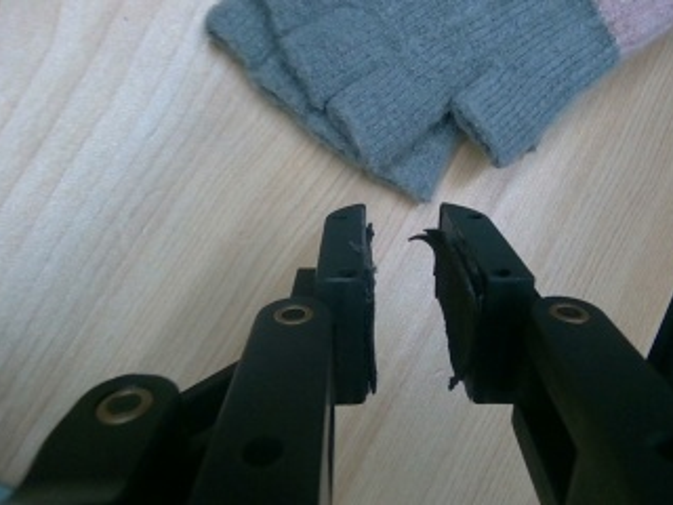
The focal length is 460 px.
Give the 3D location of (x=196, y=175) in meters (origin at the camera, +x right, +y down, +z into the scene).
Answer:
(-0.044, -0.024, 0.148)

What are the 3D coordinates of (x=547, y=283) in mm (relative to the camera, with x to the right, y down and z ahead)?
(78, 11, 161)

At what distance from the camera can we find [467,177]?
0.161 metres

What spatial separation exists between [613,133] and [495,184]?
0.187 ft

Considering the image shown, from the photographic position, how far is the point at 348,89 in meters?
0.147

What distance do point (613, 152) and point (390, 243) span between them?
0.099 meters

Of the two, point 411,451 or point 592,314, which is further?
point 411,451

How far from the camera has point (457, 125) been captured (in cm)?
15.7

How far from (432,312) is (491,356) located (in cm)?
7.3

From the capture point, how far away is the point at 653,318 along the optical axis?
0.167 metres

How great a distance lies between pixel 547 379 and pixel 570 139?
0.440 ft

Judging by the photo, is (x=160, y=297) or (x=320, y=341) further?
(x=160, y=297)

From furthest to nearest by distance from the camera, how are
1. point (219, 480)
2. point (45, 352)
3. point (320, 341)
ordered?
point (45, 352)
point (320, 341)
point (219, 480)

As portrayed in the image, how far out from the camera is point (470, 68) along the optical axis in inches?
5.90

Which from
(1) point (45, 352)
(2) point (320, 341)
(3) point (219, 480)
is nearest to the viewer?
(3) point (219, 480)

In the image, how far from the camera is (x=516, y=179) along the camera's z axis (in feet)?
0.536

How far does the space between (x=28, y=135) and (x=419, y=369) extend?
14.1 cm

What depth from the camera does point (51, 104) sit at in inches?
5.67

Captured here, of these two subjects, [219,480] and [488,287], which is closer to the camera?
[219,480]

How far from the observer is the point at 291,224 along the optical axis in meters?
0.150

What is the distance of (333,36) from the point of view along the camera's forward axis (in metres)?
0.150

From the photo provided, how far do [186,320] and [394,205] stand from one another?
0.077 meters

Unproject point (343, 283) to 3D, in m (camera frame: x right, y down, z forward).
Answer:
(0.001, 0.005, 0.082)
